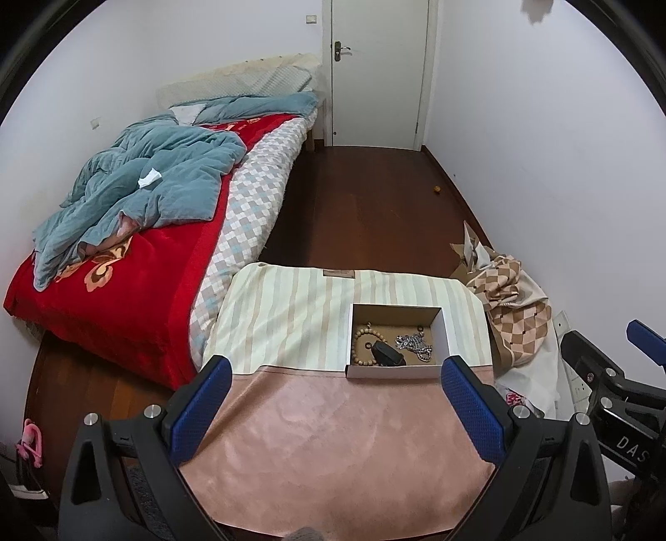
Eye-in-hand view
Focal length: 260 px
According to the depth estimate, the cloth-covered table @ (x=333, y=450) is 360 mm from the camera.
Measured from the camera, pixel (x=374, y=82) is 1680 mm away.
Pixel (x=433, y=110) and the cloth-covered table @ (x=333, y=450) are 2436 mm apart.
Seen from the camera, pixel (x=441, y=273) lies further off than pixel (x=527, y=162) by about 402 mm.
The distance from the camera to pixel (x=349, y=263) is 1245 mm.
